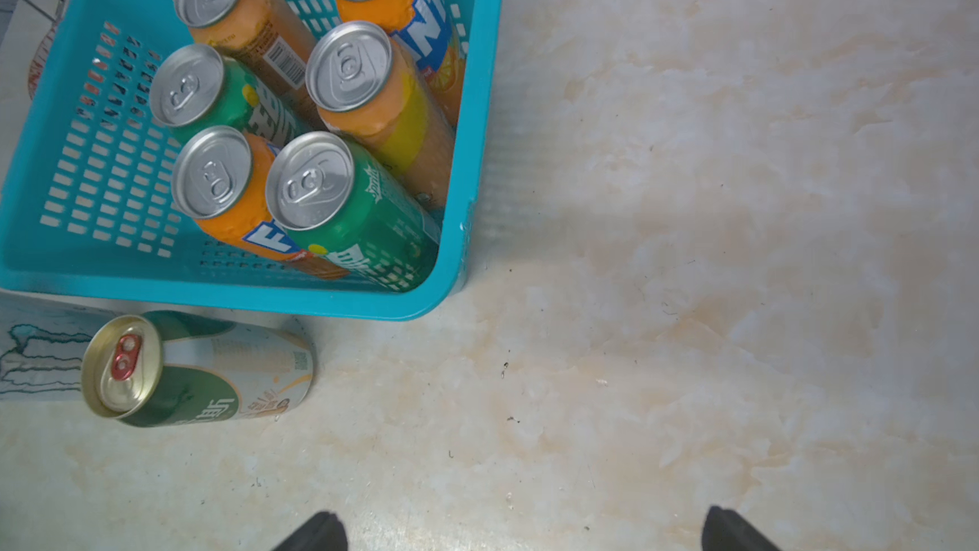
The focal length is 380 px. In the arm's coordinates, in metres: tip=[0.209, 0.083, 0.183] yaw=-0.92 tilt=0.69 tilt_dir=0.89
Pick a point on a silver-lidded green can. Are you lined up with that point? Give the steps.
Silver-lidded green can: at (174, 368)
Going straight down, the gripper lands at: (575, 432)
Offset right in the image ≈ -0.215 m
Offset up in the image ≈ 0.037 m
Image right, in the arm's axes = (cos(yaw), sin(yaw)) = (cos(-0.92), sin(-0.92)) = (0.606, -0.796)
Image up, in the arm's axes = (-sin(yaw), cos(yaw)) = (0.796, 0.606)
Move = offset right × image right + offset up × image up = -0.215 × (0.606, -0.796) + 0.037 × (0.796, 0.606) = (-0.101, 0.194) m
New position = tip + move = (0.209, 0.083) + (-0.101, 0.194) = (0.108, 0.277) m
Length of the move = √((-0.101)² + 0.194²) = 0.219 m
Lined up (within 0.02 m)? 0.219 ≥ 0.02, so no
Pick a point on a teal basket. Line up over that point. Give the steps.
Teal basket: at (91, 234)
Going straight down, the gripper lands at: (575, 432)
Offset right in the image ≈ -0.372 m
Offset up in the image ≈ 0.135 m
Image right, in the arm's axes = (cos(yaw), sin(yaw)) = (cos(-0.92), sin(-0.92)) = (0.606, -0.796)
Image up, in the arm's axes = (-sin(yaw), cos(yaw)) = (0.796, 0.606)
Move = offset right × image right + offset up × image up = -0.372 × (0.606, -0.796) + 0.135 × (0.796, 0.606) = (-0.118, 0.378) m
New position = tip + move = (0.209, 0.083) + (-0.118, 0.378) = (0.091, 0.461) m
Length of the move = √((-0.118)² + 0.378²) = 0.396 m
Lined up before the move (within 0.02 m)? 0.396 ≥ 0.02, so no
